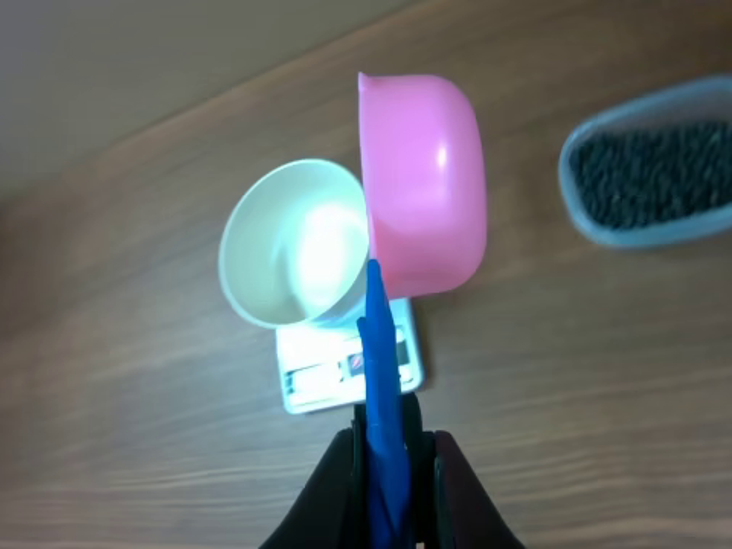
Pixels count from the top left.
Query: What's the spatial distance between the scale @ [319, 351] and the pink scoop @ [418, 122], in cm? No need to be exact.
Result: Approximately 41 cm.
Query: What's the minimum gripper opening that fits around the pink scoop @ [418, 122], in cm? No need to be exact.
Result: Maybe 3 cm.
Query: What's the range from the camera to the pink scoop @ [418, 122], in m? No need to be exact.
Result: Its depth is about 0.13 m.
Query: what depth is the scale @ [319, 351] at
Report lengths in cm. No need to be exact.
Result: It's 52 cm away.
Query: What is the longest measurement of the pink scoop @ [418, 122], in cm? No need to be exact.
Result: Roughly 6 cm at its longest.
